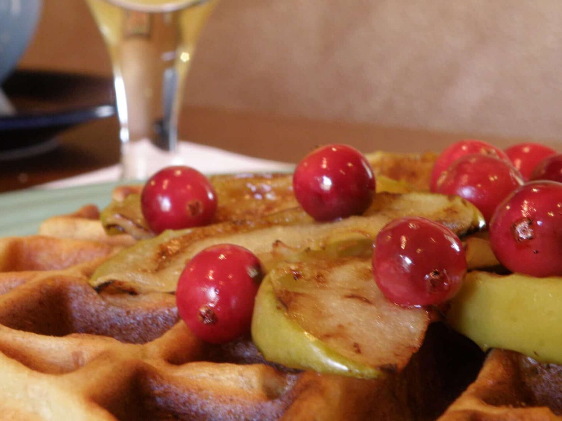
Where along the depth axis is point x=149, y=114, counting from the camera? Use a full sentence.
The z-distance from the camera to point x=149, y=114 is 34.3 cm.
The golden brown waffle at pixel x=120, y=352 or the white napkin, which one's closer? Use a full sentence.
In the depth comparison of the white napkin and the golden brown waffle at pixel x=120, y=352, the closer one is the golden brown waffle.
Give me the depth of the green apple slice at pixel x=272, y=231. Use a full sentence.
The depth of the green apple slice at pixel x=272, y=231 is 18.3 cm.
